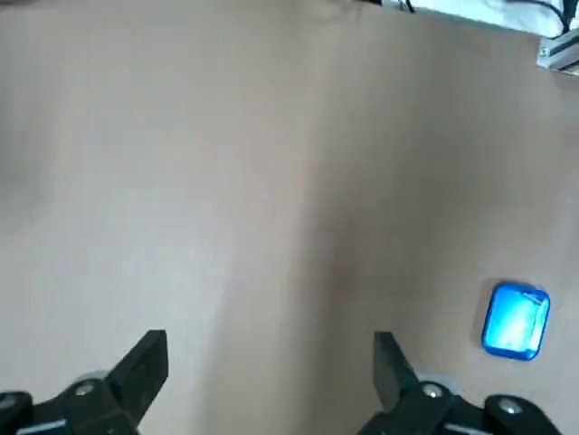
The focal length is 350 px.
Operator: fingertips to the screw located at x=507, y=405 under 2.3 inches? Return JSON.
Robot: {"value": false}
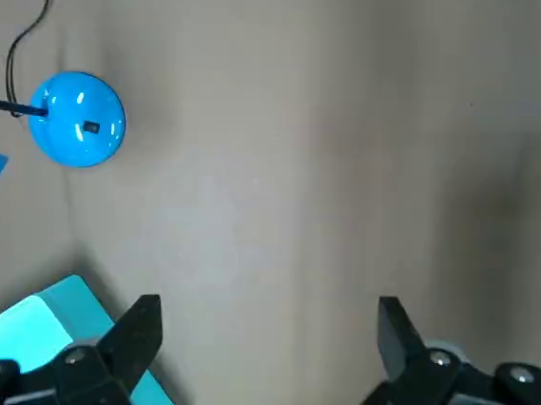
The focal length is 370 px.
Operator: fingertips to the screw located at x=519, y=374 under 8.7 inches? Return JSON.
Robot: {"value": true}
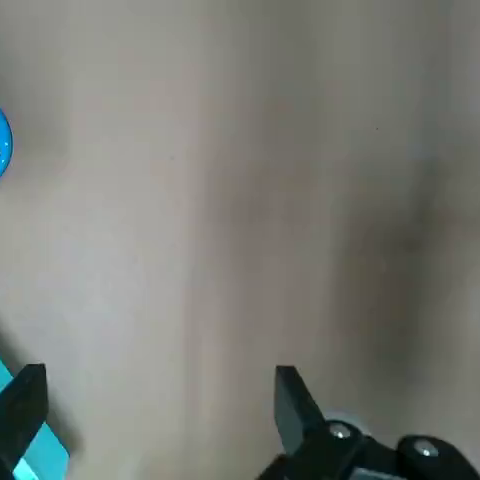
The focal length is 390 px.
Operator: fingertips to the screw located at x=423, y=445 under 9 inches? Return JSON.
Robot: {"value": true}
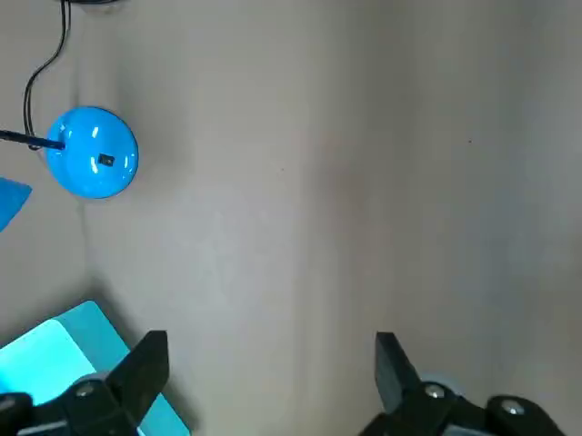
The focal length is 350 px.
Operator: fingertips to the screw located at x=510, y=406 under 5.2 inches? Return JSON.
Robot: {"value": true}
